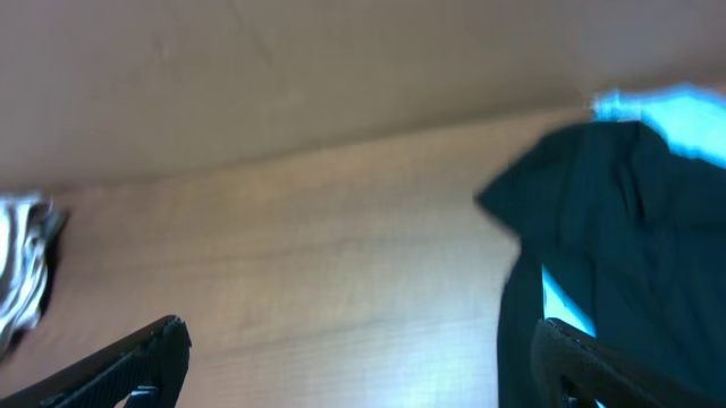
Along the direction of approach, how far does the black garment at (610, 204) lie ahead of the tips, in cm? A rough figure will do. Write numbers in words.
Answer: twenty-seven centimetres
I need to center on the black garment. Shift left or right?
Answer: right
